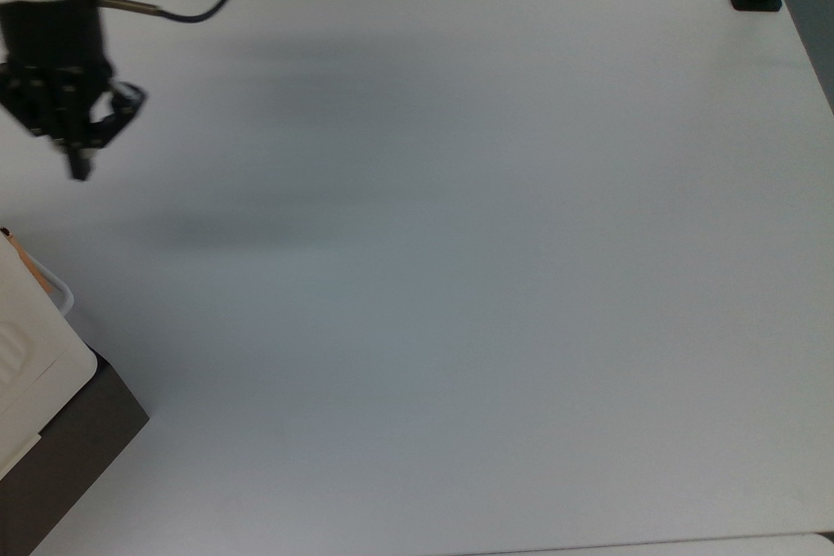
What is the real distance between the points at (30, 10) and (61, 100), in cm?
9.3
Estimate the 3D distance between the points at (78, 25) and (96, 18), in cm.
1.7
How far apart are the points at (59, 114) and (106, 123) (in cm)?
4.1
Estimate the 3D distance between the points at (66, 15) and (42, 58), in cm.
3.8
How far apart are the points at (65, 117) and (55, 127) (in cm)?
2.2
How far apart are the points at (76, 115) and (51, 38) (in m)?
0.078
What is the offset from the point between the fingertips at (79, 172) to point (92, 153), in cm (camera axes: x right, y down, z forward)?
1.6, -1.5, -1.4
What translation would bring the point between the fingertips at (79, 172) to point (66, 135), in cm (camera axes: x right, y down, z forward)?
0.1, -2.7, -3.8
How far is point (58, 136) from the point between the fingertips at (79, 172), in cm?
5.0
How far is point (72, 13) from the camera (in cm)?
50.6
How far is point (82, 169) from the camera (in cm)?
63.2
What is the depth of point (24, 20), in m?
0.501
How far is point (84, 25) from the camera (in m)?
0.519
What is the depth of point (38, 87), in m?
0.562
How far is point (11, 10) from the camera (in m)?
0.498
